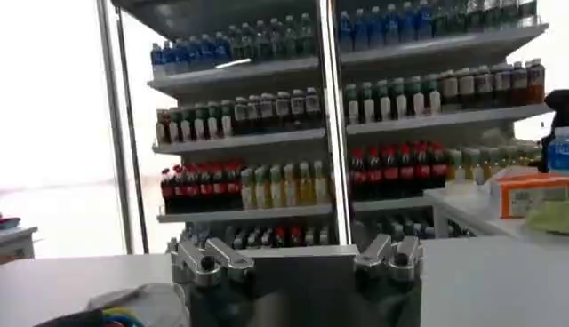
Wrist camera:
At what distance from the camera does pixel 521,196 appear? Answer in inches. Pixel 521,196 sits about 27.6in away.
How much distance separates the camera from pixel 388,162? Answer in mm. Somewhere near 1362mm.
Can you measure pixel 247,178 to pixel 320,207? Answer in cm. 38.7cm or so.
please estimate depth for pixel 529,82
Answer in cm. 127.1cm.
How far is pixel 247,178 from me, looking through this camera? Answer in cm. 146.7cm.
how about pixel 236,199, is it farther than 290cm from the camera No.
